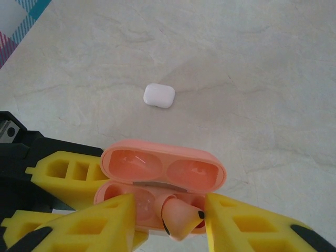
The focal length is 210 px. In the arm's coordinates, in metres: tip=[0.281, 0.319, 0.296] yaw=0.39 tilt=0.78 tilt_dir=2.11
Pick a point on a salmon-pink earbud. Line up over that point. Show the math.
Salmon-pink earbud: pixel (181, 217)
Going straight down, the gripper lands at: (169, 204)
Error right in the picture: about 0.006 m
Error up in the picture: about -0.005 m
Picture right, in the arm's axes = (cos(yaw), sin(yaw)) = (cos(0.39), sin(0.39)) = (0.925, 0.380)
Picture up, in the arm's axes = (-sin(yaw), cos(yaw)) = (-0.380, 0.925)
Move = error right * picture right + error up * picture up = 0.006 * (0.925, 0.380) + (-0.005) * (-0.380, 0.925) = (0.007, -0.002) m
Goal = tip + move = (0.281, 0.319) + (0.007, -0.002) = (0.288, 0.317) m
Distance to move = sqrt(0.007^2 + (-0.002)^2) = 0.007 m
Already lined up (within 0.02 m)? 0.007 < 0.02, so yes
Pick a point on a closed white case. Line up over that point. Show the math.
Closed white case: pixel (159, 94)
Going straight down, the gripper lands at: (169, 204)
Error right in the picture: about -0.054 m
Error up in the picture: about 0.185 m
Picture right, in the arm's axes = (cos(yaw), sin(yaw)) = (cos(0.39), sin(0.39)) = (0.925, 0.380)
Picture up, in the arm's axes = (-sin(yaw), cos(yaw)) = (-0.380, 0.925)
Move = error right * picture right + error up * picture up = -0.054 * (0.925, 0.380) + 0.185 * (-0.380, 0.925) = (-0.120, 0.151) m
Goal = tip + move = (0.281, 0.319) + (-0.120, 0.151) = (0.161, 0.470) m
Distance to move = sqrt((-0.120)^2 + 0.151^2) = 0.193 m
Already lined up (within 0.02 m)? 0.193 >= 0.02, so no
